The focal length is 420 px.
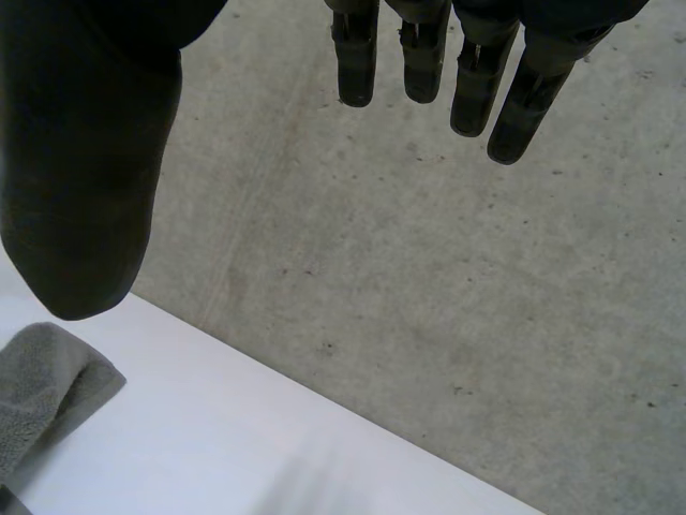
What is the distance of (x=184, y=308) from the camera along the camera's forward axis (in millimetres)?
712

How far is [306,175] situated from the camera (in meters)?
0.65

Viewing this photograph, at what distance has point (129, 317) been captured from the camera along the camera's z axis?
65.6 cm

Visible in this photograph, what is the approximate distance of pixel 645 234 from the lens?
556mm

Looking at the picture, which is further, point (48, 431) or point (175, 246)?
point (175, 246)

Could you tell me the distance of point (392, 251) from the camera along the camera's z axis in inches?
24.82

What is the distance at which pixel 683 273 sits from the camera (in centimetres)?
54.9

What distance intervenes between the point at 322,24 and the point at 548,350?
57.8cm

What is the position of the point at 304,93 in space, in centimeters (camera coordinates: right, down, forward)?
(-5.2, -24.4, 64.3)

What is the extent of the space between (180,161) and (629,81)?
0.66 metres

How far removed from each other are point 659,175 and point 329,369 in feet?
1.75

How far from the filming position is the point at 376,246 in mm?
635

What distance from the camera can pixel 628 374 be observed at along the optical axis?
57.1 centimetres

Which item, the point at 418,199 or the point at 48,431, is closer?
the point at 48,431

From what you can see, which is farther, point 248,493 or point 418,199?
point 418,199

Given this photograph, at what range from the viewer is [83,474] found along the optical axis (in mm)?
375

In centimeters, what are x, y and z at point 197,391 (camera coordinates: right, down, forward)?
(-18.4, 17.8, 54.8)

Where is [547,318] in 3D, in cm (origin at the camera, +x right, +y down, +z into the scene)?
(29.2, 9.0, 58.9)

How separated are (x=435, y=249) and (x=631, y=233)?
25.8 centimetres

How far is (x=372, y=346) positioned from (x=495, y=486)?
273 millimetres

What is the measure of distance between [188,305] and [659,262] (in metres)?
0.70
